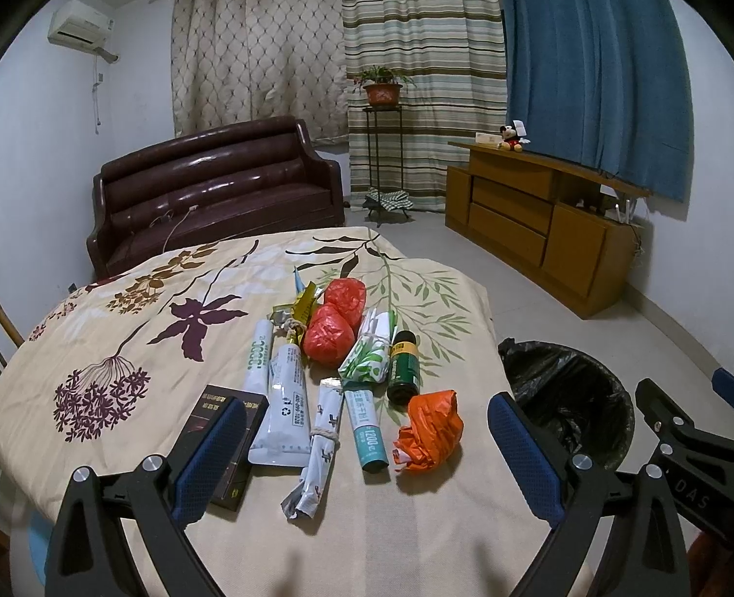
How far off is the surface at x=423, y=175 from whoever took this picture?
about 235.6cm
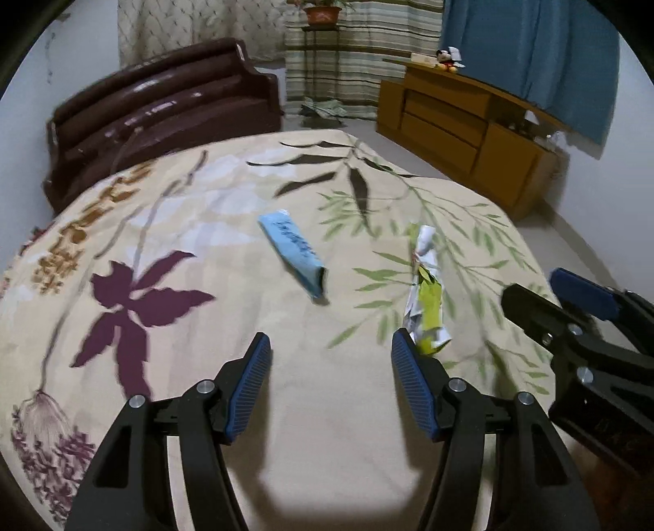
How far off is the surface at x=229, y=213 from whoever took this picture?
about 18.7cm
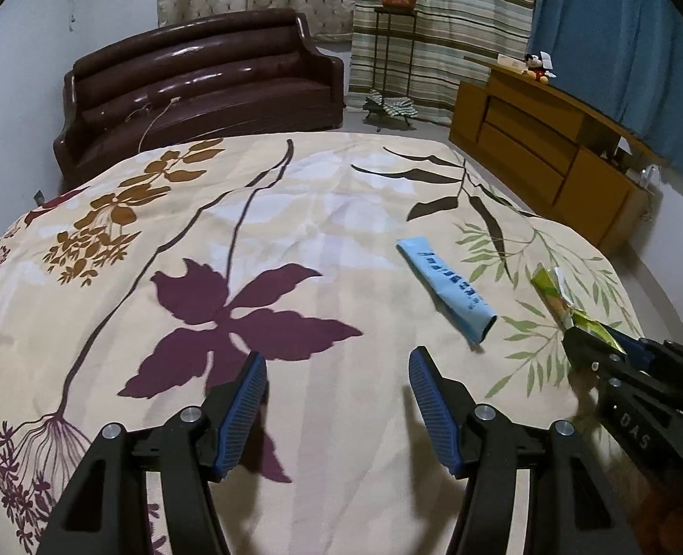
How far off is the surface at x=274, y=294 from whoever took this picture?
about 15.8cm
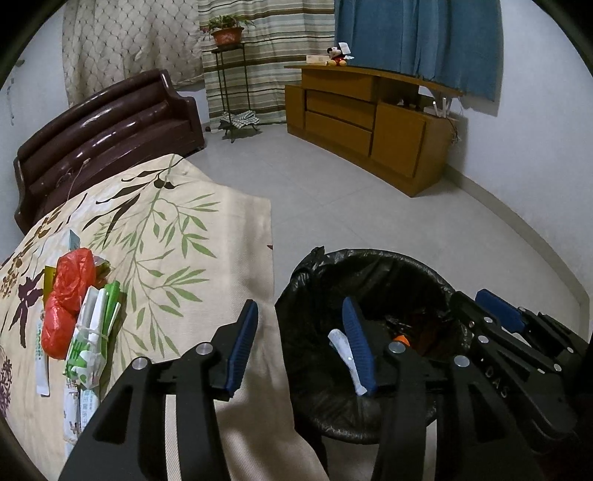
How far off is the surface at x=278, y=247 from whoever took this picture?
about 98.0cm
